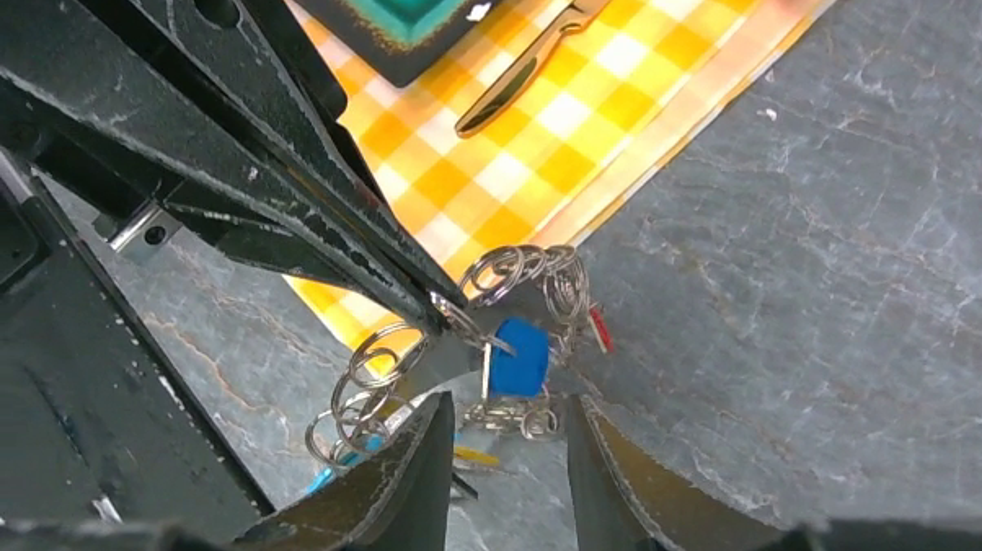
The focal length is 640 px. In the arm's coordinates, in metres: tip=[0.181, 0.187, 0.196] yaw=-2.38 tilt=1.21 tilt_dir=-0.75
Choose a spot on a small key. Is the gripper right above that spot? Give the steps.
Small key: pixel (516, 377)
Going straight down, the gripper lands at: (569, 478)
Offset right in the image: about -0.002 m
Offset up in the image: about 0.013 m
Image right, in the arm's axes = (cos(yaw), sin(yaw)) = (cos(-2.38), sin(-2.38)) = (-0.724, -0.690)
Image up, in the arm's axes = (-sin(yaw), cos(yaw)) = (0.690, -0.724)
Move = offset right * image right + offset up * image up = -0.002 * (-0.724, -0.690) + 0.013 * (0.690, -0.724) = (0.010, -0.008) m
Target = tip + move = (0.181, 0.187) + (0.010, -0.008) = (0.191, 0.179) m
Length of the move = sqrt(0.010^2 + (-0.008)^2) = 0.013 m
Lined up (within 0.02 m)? 0.013 < 0.02, so yes
